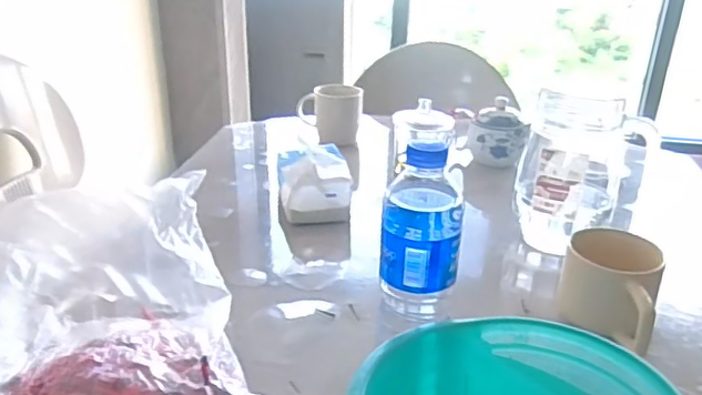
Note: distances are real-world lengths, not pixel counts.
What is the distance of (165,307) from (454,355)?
0.31 meters

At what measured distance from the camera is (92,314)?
1.979 ft

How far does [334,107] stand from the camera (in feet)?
3.58

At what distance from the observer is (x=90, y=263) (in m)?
0.69

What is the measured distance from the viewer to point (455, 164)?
43.48 inches

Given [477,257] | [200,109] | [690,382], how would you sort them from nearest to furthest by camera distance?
[690,382], [477,257], [200,109]

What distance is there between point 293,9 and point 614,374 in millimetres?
2251

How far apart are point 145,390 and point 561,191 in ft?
1.67

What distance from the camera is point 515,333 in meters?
0.48

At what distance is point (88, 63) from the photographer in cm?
175.9

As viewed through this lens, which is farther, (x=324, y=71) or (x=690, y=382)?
(x=324, y=71)

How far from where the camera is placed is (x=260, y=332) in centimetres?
64.7

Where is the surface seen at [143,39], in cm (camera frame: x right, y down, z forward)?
(-64.1, -48.8, 199.8)

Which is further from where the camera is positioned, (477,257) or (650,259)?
(477,257)

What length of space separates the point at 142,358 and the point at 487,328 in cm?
26.9

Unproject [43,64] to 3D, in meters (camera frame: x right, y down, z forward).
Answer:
(-0.764, -0.329, 1.608)

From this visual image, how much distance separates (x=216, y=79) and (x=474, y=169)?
124.5 cm

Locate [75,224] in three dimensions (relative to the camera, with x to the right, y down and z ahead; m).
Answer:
(-0.281, 0.029, 0.654)

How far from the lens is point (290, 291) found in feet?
2.33

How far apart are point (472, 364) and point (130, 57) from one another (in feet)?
5.64

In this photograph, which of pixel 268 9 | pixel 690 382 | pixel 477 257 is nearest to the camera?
pixel 690 382

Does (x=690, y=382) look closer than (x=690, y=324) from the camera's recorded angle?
Yes

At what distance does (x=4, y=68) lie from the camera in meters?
1.10
